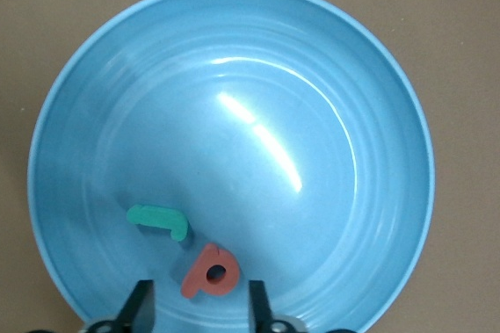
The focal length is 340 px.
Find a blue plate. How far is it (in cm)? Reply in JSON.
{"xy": [235, 104], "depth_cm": 18.3}
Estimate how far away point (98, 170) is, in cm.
18.1
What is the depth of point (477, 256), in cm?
20.3
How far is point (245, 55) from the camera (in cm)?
17.9
